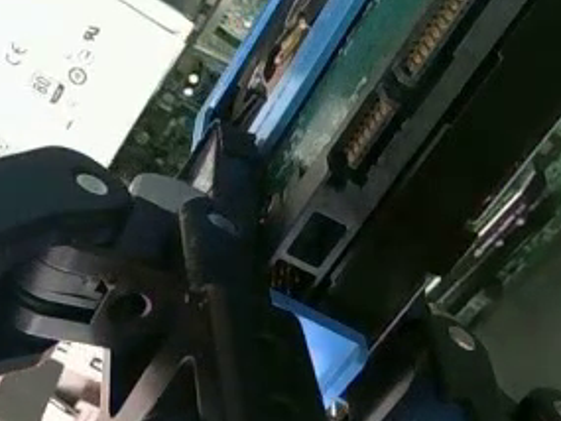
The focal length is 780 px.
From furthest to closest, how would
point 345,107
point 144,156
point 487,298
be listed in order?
point 487,298 → point 144,156 → point 345,107

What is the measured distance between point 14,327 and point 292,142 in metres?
0.058

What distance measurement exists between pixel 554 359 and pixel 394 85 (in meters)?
0.328

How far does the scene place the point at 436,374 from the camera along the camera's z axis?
0.112m

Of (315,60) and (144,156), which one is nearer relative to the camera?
(315,60)

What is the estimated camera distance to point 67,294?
4.14 inches

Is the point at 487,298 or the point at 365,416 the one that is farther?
the point at 487,298

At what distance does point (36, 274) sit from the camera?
0.102 metres

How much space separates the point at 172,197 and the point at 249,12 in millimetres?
305

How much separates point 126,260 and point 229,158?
0.127 feet

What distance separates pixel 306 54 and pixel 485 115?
4.1 cm

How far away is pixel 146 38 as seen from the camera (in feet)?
0.906

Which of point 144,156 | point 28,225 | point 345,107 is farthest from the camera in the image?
point 144,156

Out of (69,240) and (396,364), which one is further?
(396,364)

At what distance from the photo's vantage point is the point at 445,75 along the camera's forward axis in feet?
0.371

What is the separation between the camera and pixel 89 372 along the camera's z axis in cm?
55.1

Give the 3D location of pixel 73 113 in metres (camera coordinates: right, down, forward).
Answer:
(-0.077, -0.036, 0.291)

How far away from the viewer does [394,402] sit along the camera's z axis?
0.121 meters

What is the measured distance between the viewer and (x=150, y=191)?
0.120 metres

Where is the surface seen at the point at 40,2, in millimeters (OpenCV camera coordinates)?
(-83, -72, 271)

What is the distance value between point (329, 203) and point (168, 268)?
0.087ft

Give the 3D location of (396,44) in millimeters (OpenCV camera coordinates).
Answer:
(17, -24, 115)

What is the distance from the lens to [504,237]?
0.466 metres
